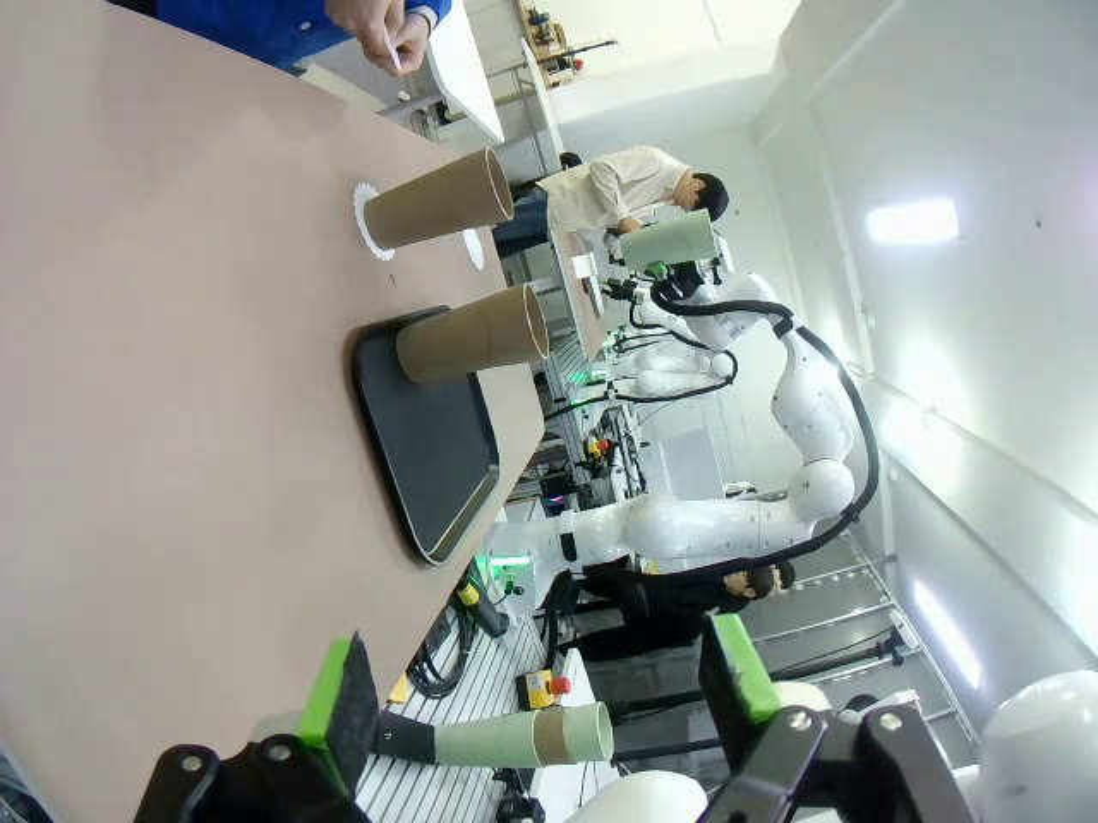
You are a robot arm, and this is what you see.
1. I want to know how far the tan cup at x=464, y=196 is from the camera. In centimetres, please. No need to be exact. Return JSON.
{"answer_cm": 63}
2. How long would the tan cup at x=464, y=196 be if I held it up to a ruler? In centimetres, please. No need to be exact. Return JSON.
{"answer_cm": 17}
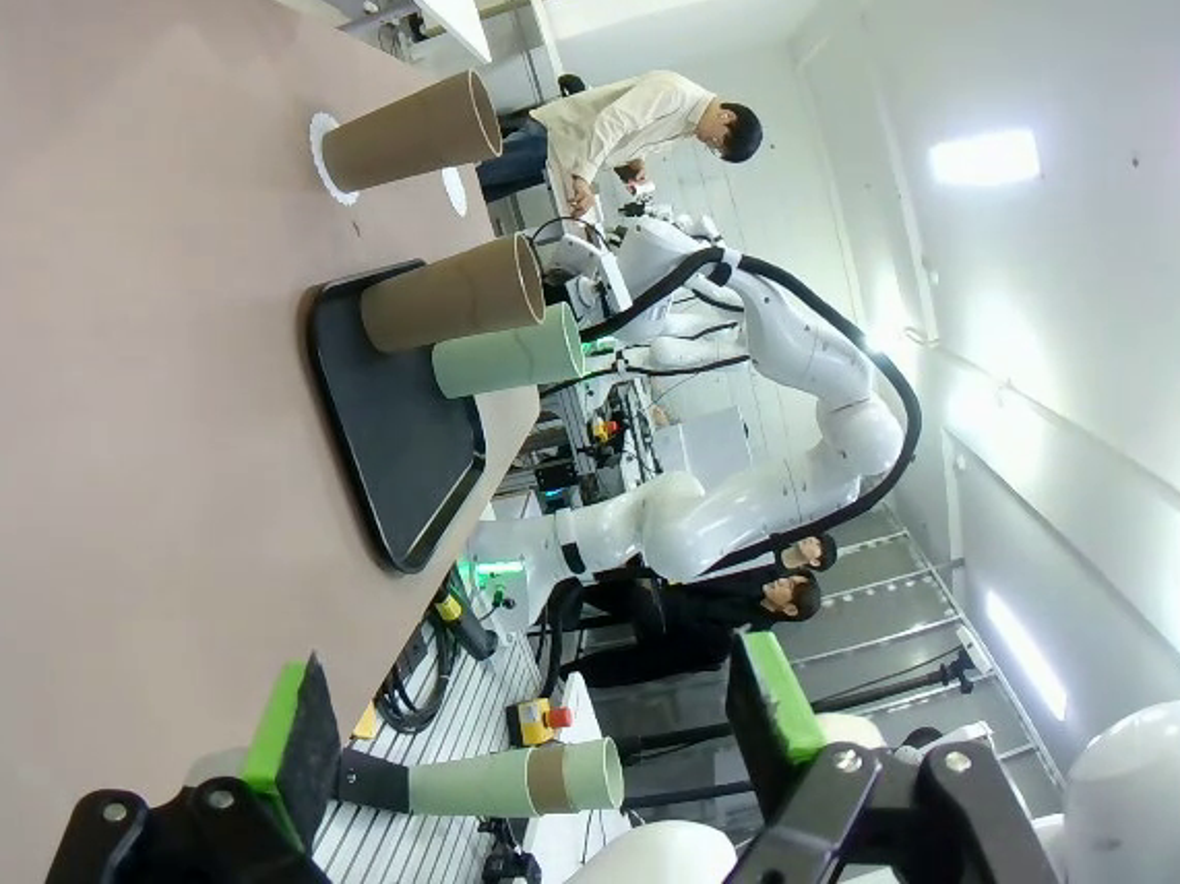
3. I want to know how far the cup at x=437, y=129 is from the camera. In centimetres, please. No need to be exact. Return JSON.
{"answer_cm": 63}
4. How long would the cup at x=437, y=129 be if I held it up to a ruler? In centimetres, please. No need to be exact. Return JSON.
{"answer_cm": 16}
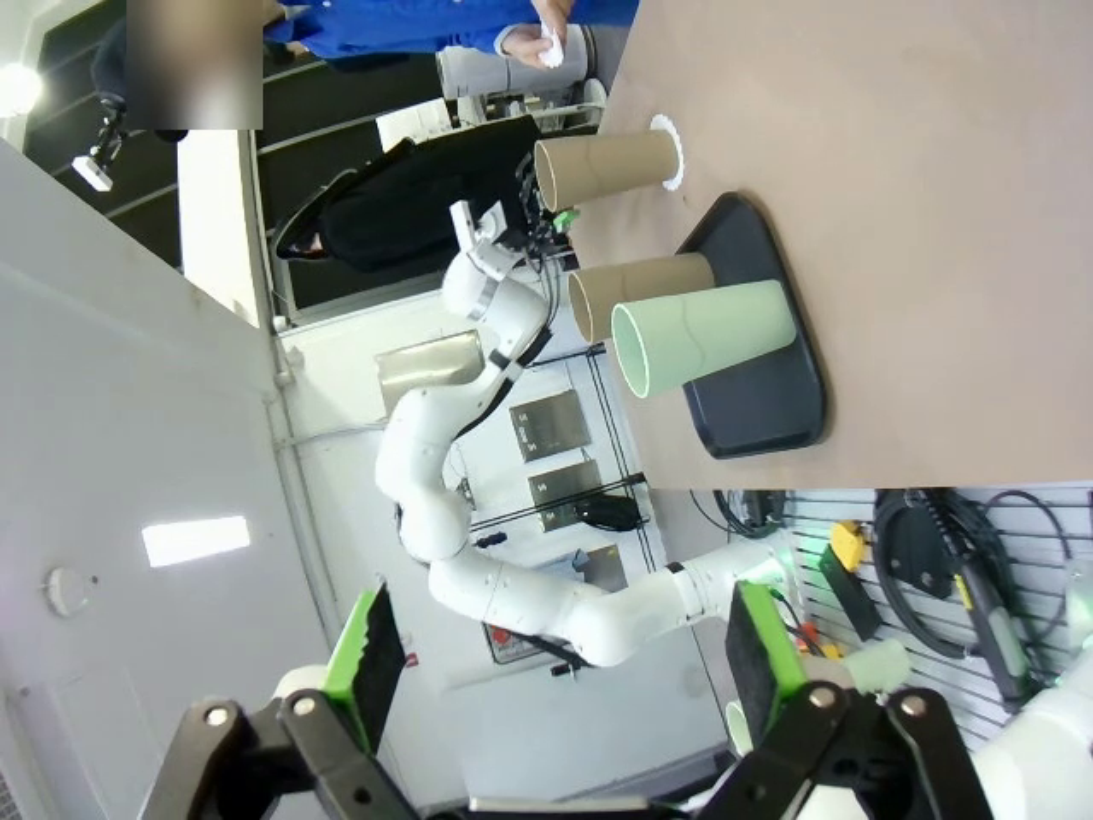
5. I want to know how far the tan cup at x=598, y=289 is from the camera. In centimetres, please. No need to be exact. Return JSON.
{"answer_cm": 65}
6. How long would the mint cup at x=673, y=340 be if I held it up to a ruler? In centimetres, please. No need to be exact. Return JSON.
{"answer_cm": 17}
